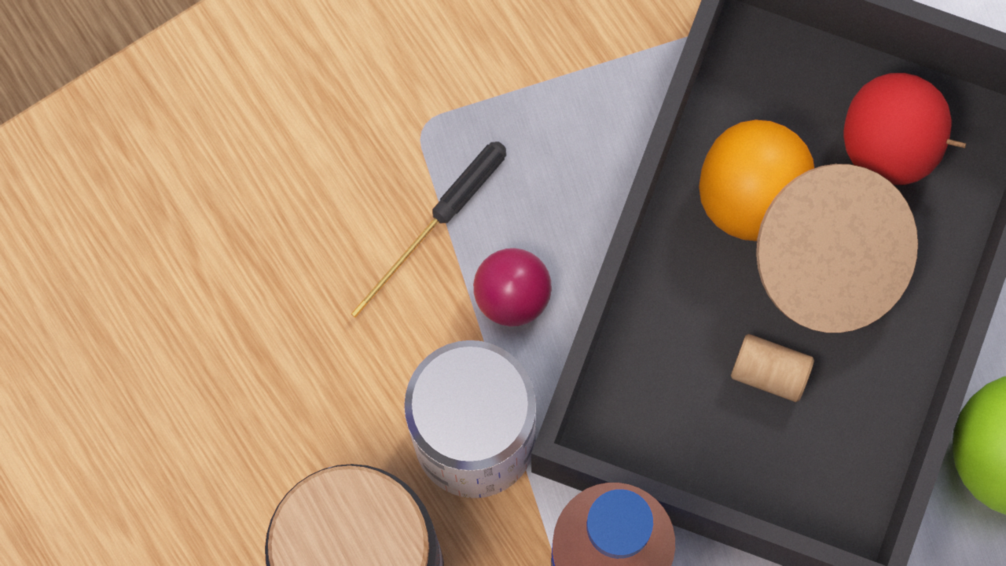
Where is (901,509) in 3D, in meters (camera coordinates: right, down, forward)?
(0.209, 0.119, 1.377)

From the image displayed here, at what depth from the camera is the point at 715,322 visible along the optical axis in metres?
1.440

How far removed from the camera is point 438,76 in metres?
1.474

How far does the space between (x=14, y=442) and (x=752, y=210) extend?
0.421 meters

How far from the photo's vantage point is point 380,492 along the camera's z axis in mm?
1272

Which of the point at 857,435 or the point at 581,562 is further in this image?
the point at 857,435

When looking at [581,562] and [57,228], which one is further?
[57,228]

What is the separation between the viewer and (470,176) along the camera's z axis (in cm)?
144.9

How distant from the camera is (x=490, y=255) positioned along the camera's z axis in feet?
4.661

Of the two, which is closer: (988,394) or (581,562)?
(581,562)

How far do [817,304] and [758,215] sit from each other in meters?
0.058

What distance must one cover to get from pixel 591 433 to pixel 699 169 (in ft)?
0.526

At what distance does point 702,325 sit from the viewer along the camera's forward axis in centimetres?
143.9

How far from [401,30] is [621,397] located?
0.798 ft

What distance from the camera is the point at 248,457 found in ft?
4.694

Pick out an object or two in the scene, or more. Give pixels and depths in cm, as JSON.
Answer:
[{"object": "coaster", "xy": [837, 248], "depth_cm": 140.0}, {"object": "can", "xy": [471, 418], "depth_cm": 131.0}]

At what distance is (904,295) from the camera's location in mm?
1442

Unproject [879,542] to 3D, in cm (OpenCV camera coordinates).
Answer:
(20.3, 14.0, 141.4)
